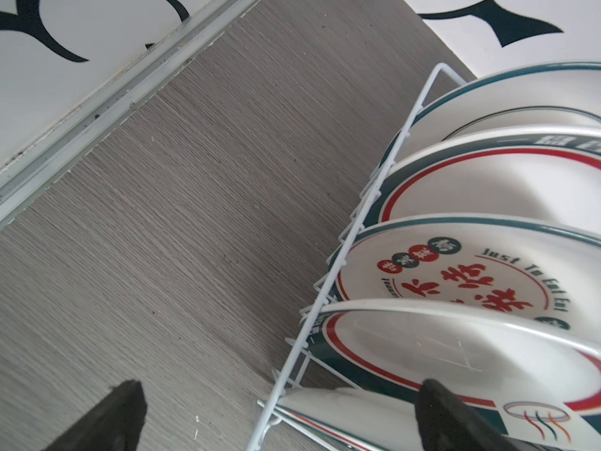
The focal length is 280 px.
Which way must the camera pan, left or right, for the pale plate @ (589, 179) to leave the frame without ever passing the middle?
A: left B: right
A
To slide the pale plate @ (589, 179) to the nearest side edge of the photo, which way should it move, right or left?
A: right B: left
A
